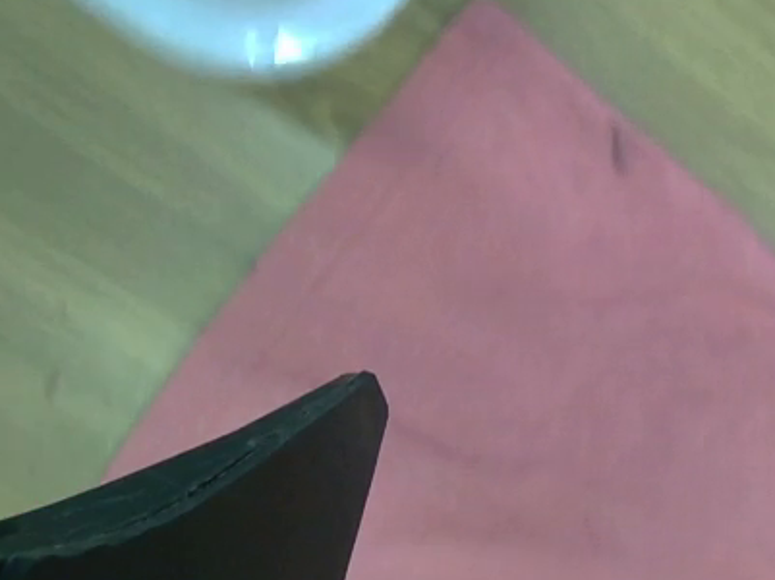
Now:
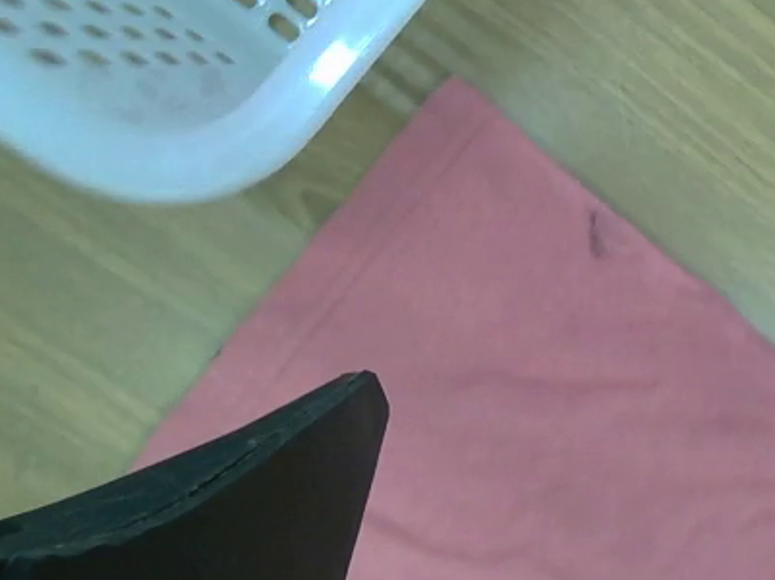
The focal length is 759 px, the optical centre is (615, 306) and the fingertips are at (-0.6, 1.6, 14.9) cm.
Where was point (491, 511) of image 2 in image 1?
[519, 421]
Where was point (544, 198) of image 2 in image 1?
[569, 115]
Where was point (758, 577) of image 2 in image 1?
[773, 481]
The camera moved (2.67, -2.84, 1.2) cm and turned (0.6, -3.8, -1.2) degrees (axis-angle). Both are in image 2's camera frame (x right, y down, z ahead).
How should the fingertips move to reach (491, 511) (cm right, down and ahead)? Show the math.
In image 1: (519, 421)
Lens distortion: small
Corrected for the turn = (519, 421) rotated by (-0.6, 3.8, 1.2) degrees = (567, 427)
Parallax in y = 427 - 511 = -84 px
Pixels from centre = 427 - 306 = 121 px
Depth = (focal length × move down - pixels from centre × move ahead) / parallax = (759 × (-2.84) - 121 × 1.2) / (-84) = (-2155.56 - 145.2) / (-84) = -2300.76 / (-84) = 27.4 cm
Right of the camera = (x - centre x) × depth / focal length = (491 - 615) × 27.4 / 759 = -4.5 cm
Down from the camera = (y - centre y) × depth / focal length = (511 - 306) × 27.4 / 759 = 7.4 cm
From the fingertips = (right, down, depth) - fingertips = (-4.5, 7.4, 27.4) - (-0.6, 1.6, 14.9) = (-3.9, 5.8, 12.5) cm
Is that point where the fingertips would close? no
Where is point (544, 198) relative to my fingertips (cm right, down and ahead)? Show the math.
In image 1: (569, 115)
Lens distortion: small
Corrected for the turn = (569, 115) rotated by (-0.6, 3.8, 1.2) degrees = (623, 123)
Parallax in x = 623 - 544 = 79 px
Pixels from centre = 623 - 615 = 8 px
Depth = (focal length × move right - pixels from centre × move ahead) / parallax = (759 × 2.67 - 8 × 1.2) / 79 = (2026.53 - 9.6) / 79 = 2016.93 / 79 = 25.5 cm
Right of the camera = (x - centre x) × depth / focal length = (544 - 615) × 25.5 / 759 = -2.4 cm
Down from the camera = (y - centre y) × depth / focal length = (198 - 306) × 25.5 / 759 = -3.6 cm
From the fingertips = (right, down, depth) - fingertips = (-2.4, -3.6, 25.5) - (-0.6, 1.6, 14.9) = (-1.8, -5.2, 10.6) cm
Is that point where the fingertips would close? no
